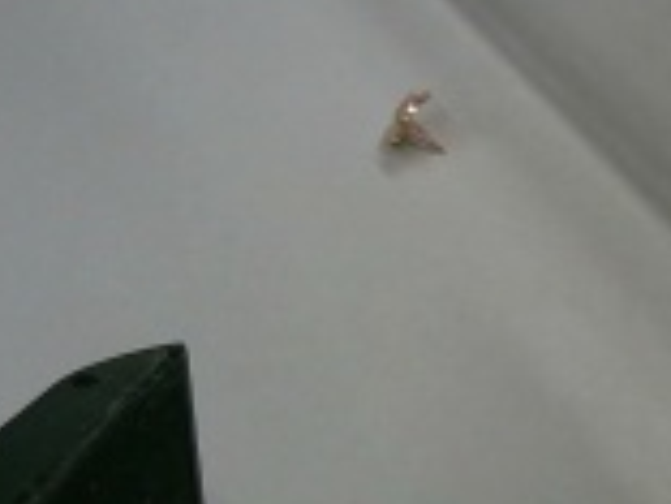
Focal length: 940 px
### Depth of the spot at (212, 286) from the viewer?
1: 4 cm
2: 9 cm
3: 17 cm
3

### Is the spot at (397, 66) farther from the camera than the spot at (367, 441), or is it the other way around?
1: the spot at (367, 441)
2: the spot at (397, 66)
2

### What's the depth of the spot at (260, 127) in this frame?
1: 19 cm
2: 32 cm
1

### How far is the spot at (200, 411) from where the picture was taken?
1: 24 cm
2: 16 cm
2

